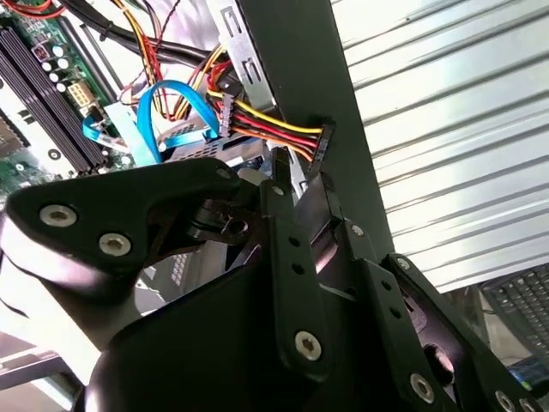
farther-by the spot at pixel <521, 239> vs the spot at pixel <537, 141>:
75 mm.
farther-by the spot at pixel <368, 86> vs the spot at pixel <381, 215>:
131 mm.
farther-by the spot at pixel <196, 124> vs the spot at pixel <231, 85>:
146 mm.
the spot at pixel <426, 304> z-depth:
106 mm.
